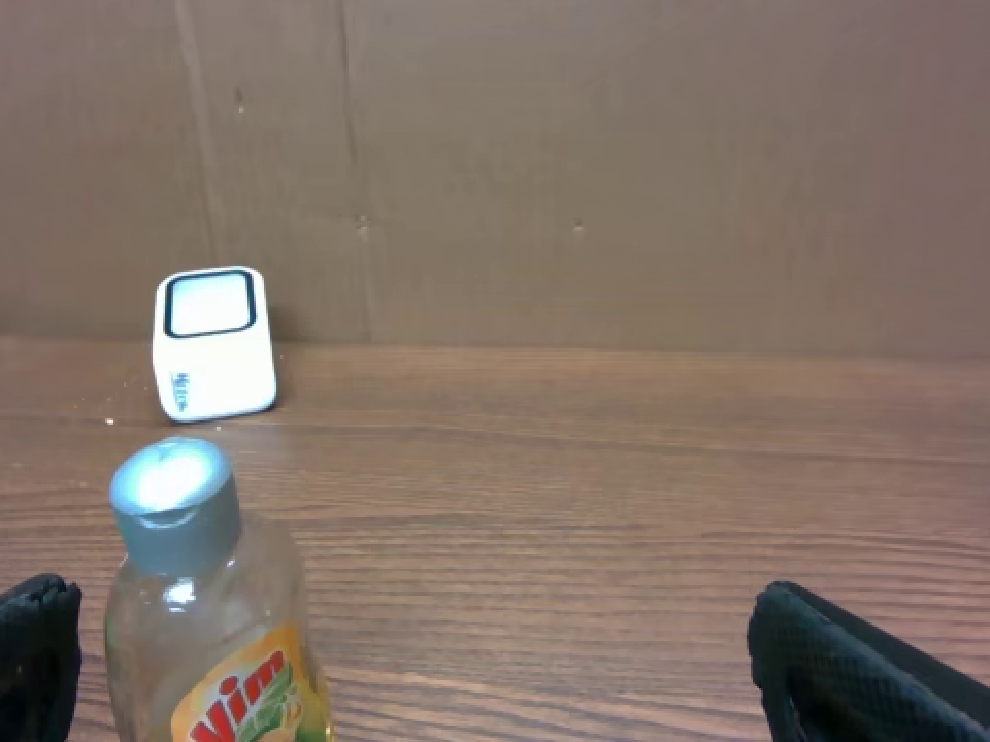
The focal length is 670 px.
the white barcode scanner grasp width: 8.6 centimetres
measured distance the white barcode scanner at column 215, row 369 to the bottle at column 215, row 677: 35.8 centimetres
